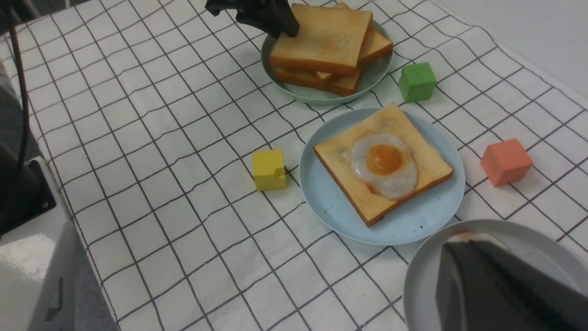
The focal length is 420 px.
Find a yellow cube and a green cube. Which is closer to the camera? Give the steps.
Yellow cube: pixel (268, 159), depth ≈ 47.9 cm
Green cube: pixel (417, 82), depth ≈ 52.9 cm
Comparison: 47.9 < 52.9
Closer: yellow cube
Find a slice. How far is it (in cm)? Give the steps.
Location: (388, 121)
Opposite edges: (340, 187), (423, 137)
Span in pixels = √((423 − 340)² + (187 − 137)²) = 97 px
True span ≈ 11.5 cm
Distance = focal length × true span ÷ span in pixels = 420 × 11.5 ÷ 97 = 49.8 cm
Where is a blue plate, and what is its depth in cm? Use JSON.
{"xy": [425, 213], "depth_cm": 46.5}
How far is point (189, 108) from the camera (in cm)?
57.5
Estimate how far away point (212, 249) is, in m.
0.457
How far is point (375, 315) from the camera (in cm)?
40.9
